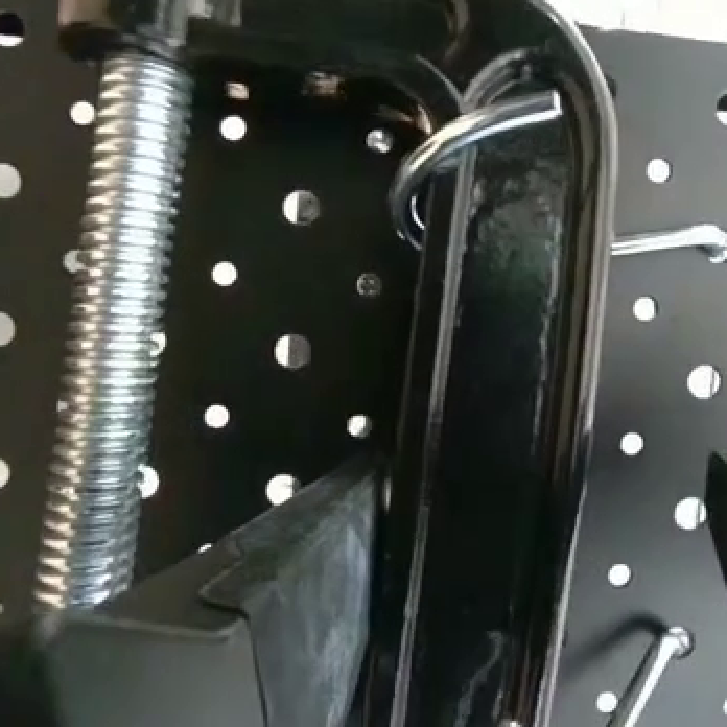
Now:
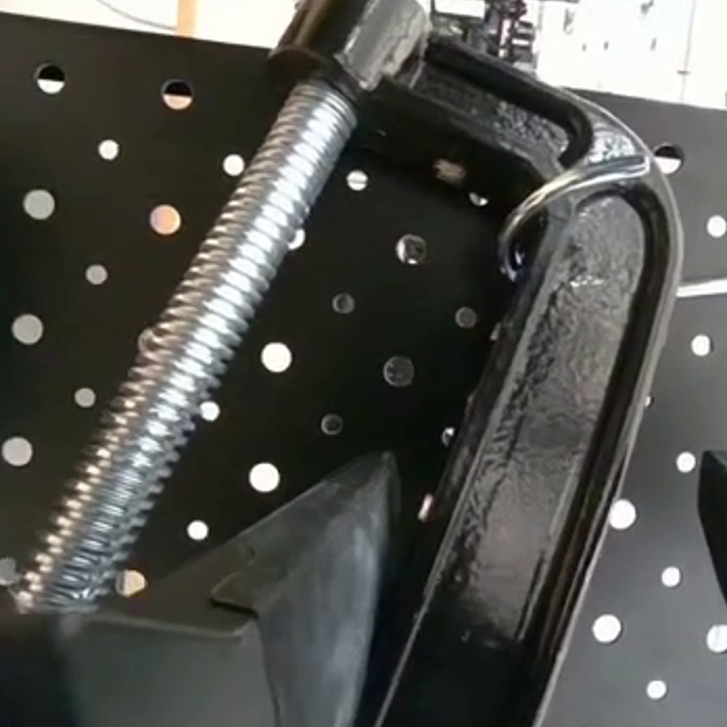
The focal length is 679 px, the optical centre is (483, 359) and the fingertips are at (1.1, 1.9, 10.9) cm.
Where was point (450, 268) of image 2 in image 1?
[346, 226]
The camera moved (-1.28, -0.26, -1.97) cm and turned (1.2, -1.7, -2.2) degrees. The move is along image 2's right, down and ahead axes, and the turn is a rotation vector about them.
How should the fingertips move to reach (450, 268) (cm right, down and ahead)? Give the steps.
In image 1: (346, 226)
Lens distortion: small
With the camera's turn undone = (346, 226) rotated by (-1.2, 1.7, 2.2) degrees = (372, 237)
Disparity in x = 372 - 450 = -78 px
Pixels from centre = 372 - 483 = -111 px
Depth = (focal length * move right - pixels from centre * move ahead) / disparity = (679 * (-1.28) - (-111) * (-1.97)) / (-78) = (-869.12 - 218.67) / (-78) = -1087.79 / (-78) = 13.9 cm
Right of the camera = (x - centre x) * depth / focal length = (450 - 483) * 13.9 / 679 = -0.7 cm
Down from the camera = (y - centre y) * depth / focal length = (268 - 359) * 13.9 / 679 = -1.9 cm
Offset = (right, down, depth) - fingertips = (-0.7, -1.9, 13.9) - (1.1, 1.9, 10.9) = (-1.8, -3.8, 3.0) cm
Is that point where the fingertips would close? no
